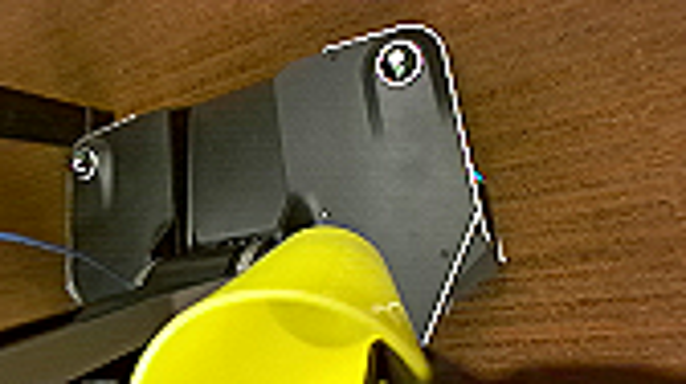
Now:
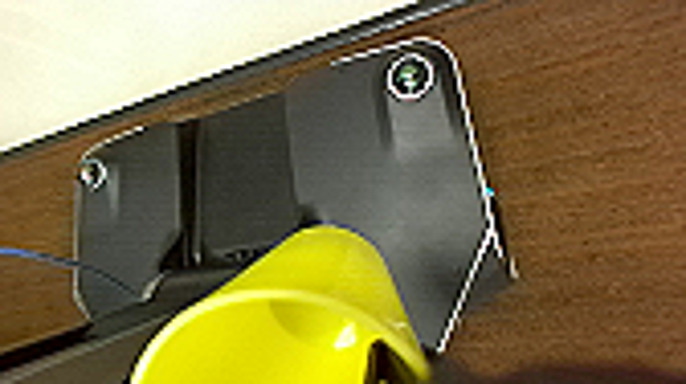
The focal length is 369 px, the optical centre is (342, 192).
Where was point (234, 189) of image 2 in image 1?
[226, 177]
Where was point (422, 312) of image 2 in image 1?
[411, 296]
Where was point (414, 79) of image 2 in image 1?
[402, 65]
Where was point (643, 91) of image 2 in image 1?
[630, 78]
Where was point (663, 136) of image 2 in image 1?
[649, 123]
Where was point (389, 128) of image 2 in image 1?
[378, 114]
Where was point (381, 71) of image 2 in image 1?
[370, 58]
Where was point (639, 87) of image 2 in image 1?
[626, 74]
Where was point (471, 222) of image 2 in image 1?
[459, 206]
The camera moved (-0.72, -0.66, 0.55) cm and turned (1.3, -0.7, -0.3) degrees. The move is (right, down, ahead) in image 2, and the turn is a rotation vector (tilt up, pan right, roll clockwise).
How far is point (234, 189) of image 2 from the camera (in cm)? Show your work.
In image 1: (226, 177)
Lens distortion: small
Corrected for the turn = (226, 177) rotated by (-1.3, 0.7, 0.3) degrees = (231, 185)
Shift in y = 185 - 189 = -4 px, too small to triangulate
Estimated depth ≈ 55.8 cm
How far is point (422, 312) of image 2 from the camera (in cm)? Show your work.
In image 1: (411, 296)
Lens distortion: small
Corrected for the turn = (411, 296) rotated by (-1.3, 0.7, 0.3) degrees = (416, 306)
Shift in x = 416 - 422 = -6 px, too small to triangulate
Estimated depth ≈ 40.2 cm
